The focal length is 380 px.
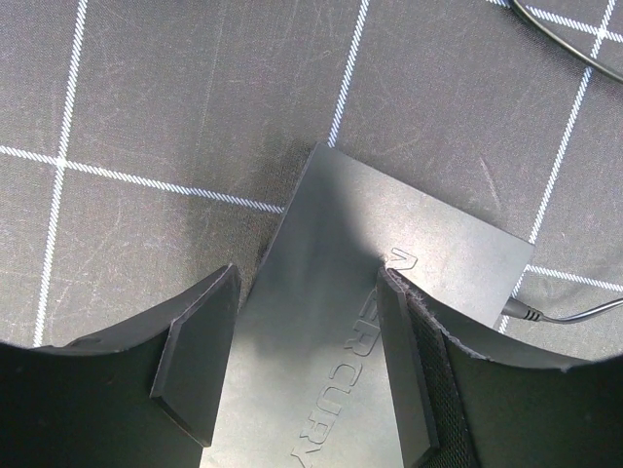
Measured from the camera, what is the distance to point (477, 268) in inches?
6.30

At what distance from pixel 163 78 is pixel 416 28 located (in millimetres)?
107

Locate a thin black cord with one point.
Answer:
(583,316)

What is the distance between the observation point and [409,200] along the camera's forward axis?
15.2cm

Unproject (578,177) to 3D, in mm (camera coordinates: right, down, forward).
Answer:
(124, -26, 175)

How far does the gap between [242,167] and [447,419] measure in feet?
0.406

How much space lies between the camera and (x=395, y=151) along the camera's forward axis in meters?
0.167

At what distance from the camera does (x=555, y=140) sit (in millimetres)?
172

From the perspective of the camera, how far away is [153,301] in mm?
171

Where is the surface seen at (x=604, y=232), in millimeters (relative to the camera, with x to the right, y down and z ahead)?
(140, 0, 181)

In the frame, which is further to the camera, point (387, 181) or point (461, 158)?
point (461, 158)

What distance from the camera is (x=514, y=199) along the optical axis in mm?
175

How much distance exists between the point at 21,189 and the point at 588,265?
0.260 metres

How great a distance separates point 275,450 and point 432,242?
11.3cm

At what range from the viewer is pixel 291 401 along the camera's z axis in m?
0.162

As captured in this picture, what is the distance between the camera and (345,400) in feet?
0.544
